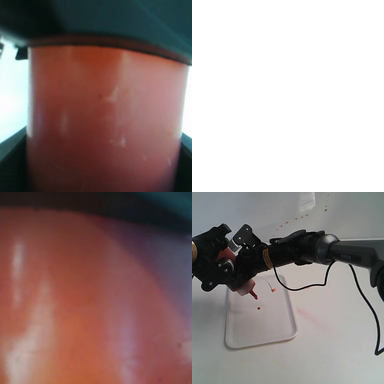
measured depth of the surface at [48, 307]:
6.0 cm.
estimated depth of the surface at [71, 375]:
6.0 cm.
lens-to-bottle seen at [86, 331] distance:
6.0 cm.
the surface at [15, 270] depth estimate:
6.1 cm.
